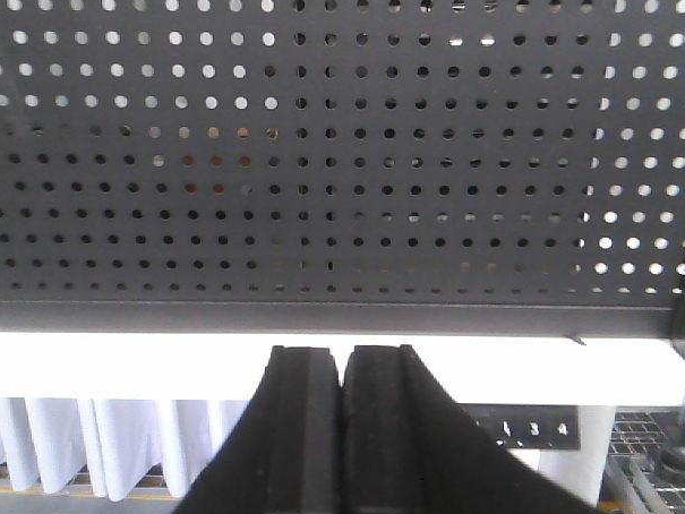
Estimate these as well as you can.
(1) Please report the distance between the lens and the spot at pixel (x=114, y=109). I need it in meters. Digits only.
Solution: 0.298
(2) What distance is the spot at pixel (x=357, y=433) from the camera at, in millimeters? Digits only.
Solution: 85
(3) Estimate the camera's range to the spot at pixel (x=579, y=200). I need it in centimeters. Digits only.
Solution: 31.5
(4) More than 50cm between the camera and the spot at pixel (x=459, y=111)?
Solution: Nope.
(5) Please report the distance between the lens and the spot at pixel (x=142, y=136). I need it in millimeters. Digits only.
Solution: 304
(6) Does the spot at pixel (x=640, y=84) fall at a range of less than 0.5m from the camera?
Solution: Yep.
